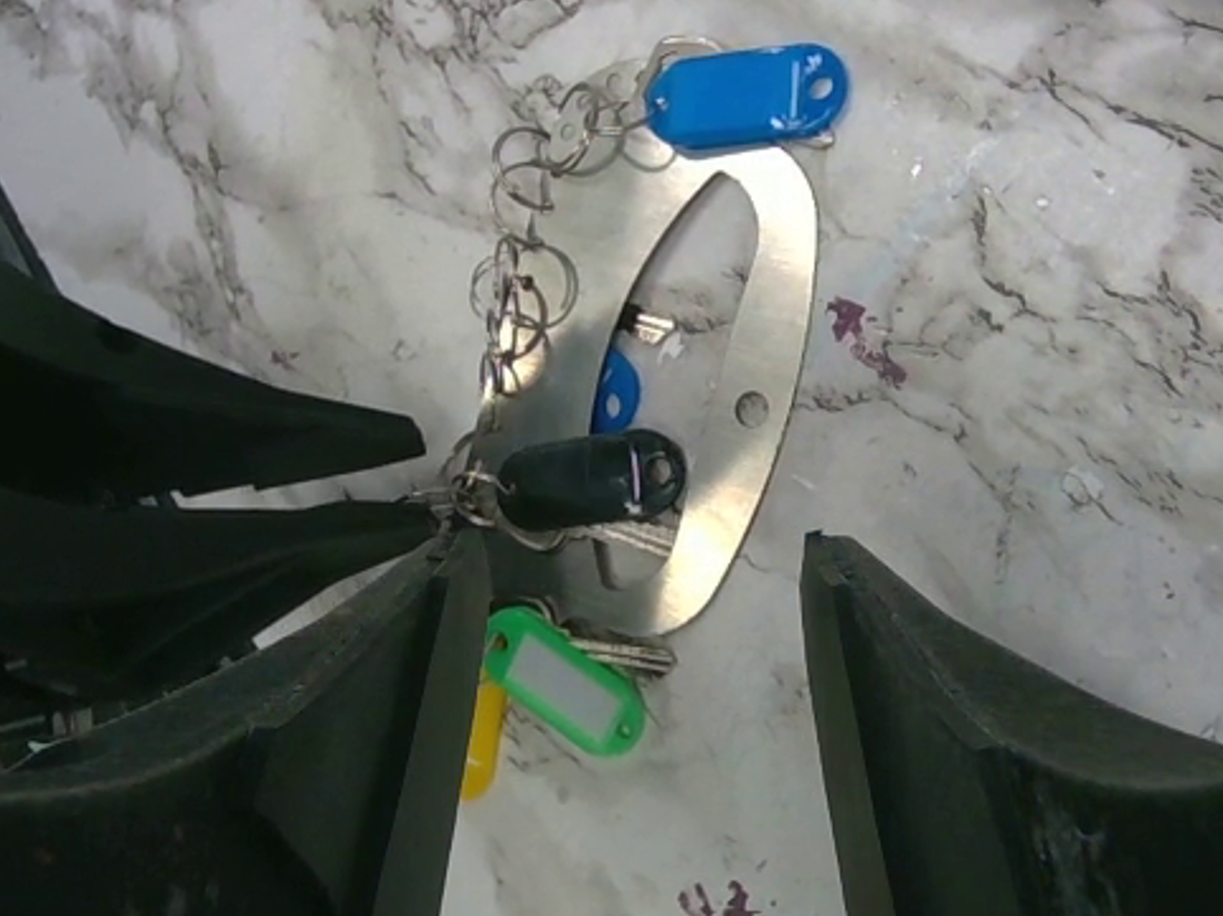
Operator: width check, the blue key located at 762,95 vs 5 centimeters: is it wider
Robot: Nope
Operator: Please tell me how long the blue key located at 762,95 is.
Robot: 4.8 centimeters
